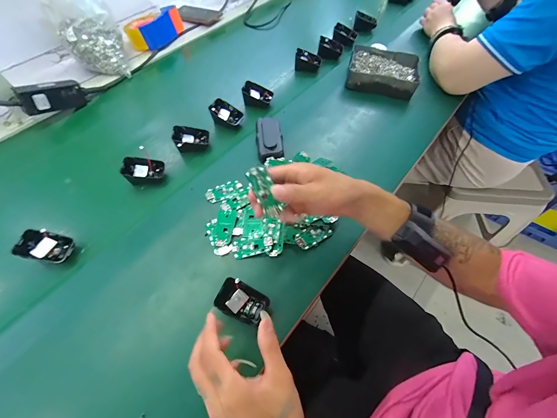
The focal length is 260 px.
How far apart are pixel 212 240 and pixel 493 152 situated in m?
0.741

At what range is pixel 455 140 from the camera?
703mm

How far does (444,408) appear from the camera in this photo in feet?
1.226

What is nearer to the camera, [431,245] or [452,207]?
[431,245]

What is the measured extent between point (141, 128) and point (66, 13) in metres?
0.292

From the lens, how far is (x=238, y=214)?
1.423ft

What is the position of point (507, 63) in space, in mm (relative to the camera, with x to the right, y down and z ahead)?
(471, -298, 526)

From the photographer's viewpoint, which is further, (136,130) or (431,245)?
(136,130)

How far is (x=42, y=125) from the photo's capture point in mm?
558

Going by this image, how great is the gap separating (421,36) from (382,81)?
0.315 metres

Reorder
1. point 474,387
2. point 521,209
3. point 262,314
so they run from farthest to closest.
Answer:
point 521,209
point 474,387
point 262,314

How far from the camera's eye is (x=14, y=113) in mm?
561

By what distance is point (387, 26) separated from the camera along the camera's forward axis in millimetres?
927

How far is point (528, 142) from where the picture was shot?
2.041 feet

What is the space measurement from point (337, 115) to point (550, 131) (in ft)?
1.608

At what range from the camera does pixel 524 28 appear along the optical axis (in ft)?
1.604

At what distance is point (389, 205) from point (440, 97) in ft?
1.521

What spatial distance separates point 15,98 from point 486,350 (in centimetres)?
126.8

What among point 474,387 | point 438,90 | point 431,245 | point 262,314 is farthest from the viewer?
point 438,90

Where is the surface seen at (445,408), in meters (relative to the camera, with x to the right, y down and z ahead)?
(0.244, 0.291, 0.374)

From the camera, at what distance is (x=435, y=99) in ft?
2.028

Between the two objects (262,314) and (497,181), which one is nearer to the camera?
(262,314)

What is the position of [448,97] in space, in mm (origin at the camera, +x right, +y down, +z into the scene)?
(412, -270, 622)
